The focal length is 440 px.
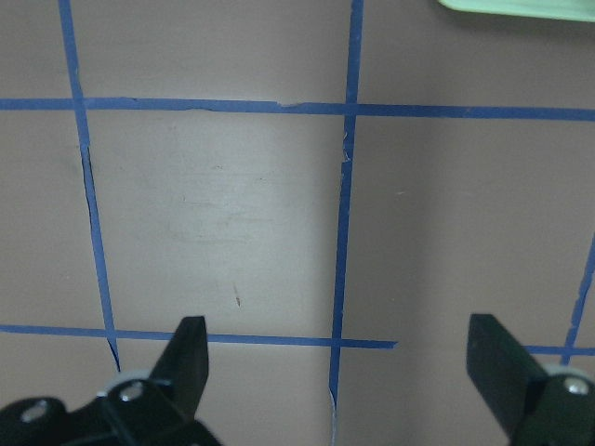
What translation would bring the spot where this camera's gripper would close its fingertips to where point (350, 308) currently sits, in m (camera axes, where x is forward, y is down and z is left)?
(0.281, 0.049, -0.034)

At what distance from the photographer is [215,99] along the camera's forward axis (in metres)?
0.376

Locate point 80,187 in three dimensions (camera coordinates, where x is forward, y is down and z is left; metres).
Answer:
(0.407, -0.032, 0.211)

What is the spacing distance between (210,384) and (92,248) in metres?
0.192

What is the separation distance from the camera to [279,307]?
441mm

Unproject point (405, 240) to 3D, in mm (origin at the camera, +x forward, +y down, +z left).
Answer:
(414, 18, -96)

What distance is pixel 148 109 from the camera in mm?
381

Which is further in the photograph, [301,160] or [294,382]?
[294,382]

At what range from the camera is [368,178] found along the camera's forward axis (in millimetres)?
395

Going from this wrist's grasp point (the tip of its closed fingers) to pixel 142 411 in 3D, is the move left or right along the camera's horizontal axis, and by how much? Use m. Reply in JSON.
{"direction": "left", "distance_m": 0.046}

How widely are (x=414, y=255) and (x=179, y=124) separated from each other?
0.816ft

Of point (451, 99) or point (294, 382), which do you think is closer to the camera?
point (451, 99)

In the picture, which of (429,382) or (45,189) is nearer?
(45,189)

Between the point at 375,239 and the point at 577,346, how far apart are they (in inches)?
9.60

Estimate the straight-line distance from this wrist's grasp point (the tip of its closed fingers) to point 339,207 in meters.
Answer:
0.252

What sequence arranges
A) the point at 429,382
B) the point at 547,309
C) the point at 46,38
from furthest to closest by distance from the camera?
1. the point at 429,382
2. the point at 547,309
3. the point at 46,38

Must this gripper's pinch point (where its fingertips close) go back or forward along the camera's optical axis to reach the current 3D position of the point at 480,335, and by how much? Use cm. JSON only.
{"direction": "back", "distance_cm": 2.6}

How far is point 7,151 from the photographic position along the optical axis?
39.9cm

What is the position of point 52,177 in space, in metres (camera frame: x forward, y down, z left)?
(0.405, -0.041, 0.236)

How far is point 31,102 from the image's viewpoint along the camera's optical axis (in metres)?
0.383

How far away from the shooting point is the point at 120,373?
474mm

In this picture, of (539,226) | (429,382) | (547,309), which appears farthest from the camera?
(429,382)

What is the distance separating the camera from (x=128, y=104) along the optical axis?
38.0 cm

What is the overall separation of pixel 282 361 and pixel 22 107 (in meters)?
0.348

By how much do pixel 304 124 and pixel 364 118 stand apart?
0.173ft

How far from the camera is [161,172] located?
39.9 centimetres

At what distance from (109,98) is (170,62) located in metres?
0.064
